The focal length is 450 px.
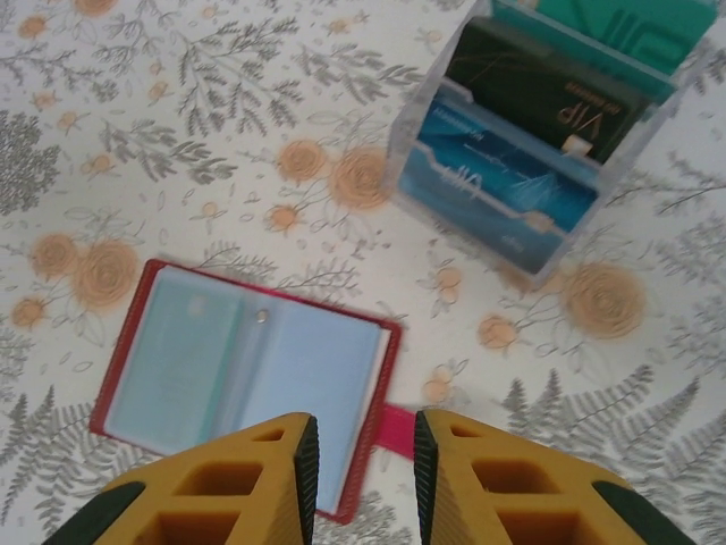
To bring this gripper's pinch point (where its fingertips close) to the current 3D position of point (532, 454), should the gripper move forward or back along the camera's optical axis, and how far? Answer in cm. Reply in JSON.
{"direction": "back", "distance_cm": 2.3}

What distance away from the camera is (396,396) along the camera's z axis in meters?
0.236

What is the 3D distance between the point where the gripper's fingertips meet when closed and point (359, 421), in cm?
14.5

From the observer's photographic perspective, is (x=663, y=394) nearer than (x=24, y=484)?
Yes

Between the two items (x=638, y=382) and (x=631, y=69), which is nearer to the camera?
(x=631, y=69)

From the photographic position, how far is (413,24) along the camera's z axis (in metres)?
0.286

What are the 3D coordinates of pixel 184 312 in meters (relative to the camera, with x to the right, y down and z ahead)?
(-0.102, 0.023, 0.252)

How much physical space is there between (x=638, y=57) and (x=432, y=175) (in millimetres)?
105

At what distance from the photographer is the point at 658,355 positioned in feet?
0.727

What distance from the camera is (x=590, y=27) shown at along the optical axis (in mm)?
203

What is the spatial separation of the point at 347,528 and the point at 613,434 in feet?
0.459

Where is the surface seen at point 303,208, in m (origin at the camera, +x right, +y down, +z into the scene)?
(-0.037, -0.038, 0.269)

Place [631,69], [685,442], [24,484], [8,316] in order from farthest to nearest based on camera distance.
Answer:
[8,316] → [24,484] → [685,442] → [631,69]

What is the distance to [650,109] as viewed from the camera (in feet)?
0.624

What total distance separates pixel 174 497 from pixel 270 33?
31.1 centimetres

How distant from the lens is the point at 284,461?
70 millimetres

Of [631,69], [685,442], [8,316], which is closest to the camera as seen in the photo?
[631,69]

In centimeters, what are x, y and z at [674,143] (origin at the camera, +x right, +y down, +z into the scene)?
(17.1, -7.0, 24.4)

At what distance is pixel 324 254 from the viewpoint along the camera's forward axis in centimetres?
26.0

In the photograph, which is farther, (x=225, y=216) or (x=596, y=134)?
(x=225, y=216)

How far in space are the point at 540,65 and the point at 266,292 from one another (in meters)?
0.182

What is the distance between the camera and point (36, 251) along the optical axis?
0.956ft

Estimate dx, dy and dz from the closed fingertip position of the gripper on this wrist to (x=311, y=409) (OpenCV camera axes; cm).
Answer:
(-2.9, 3.9, 14.4)

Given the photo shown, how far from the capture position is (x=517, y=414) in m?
0.225

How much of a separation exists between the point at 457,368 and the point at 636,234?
0.391ft

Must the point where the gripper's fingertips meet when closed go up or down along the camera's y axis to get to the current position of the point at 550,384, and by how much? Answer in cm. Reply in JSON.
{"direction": "down", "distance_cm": 2.3}

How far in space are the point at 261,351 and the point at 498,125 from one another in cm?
16.9
